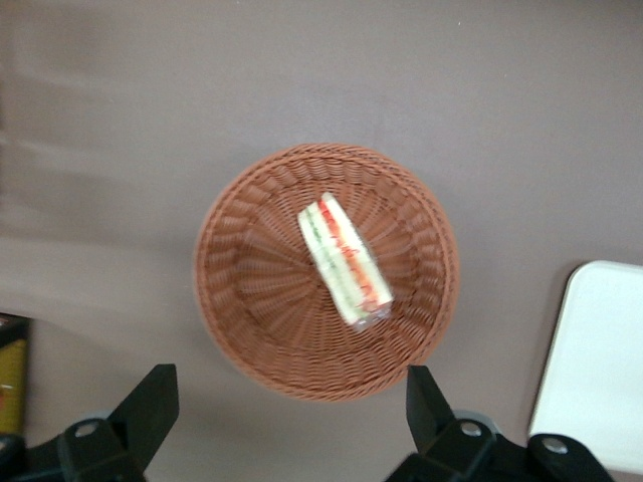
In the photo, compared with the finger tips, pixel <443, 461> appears lower.
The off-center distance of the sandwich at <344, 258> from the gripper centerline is 3.3 cm to the right.
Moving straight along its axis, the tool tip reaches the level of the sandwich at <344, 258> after 22.3 cm.
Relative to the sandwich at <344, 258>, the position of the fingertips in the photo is lower.
